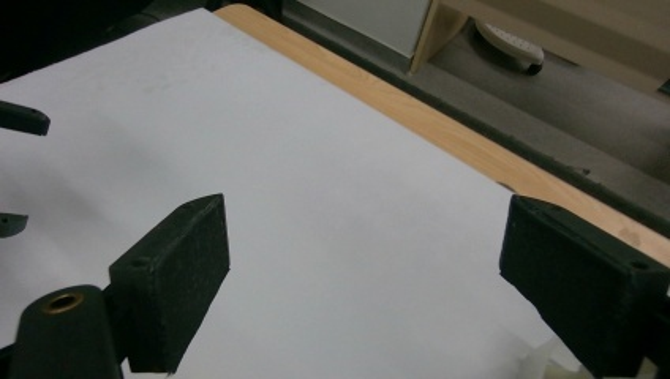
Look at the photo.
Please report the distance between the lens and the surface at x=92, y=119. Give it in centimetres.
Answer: about 39.1 cm
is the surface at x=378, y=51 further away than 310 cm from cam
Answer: no
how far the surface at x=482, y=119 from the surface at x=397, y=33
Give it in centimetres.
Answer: about 51.3 cm
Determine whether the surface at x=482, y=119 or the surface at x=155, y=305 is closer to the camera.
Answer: the surface at x=155, y=305
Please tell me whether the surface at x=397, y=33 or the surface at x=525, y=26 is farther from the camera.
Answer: the surface at x=397, y=33
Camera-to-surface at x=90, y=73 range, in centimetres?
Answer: about 43.5 cm
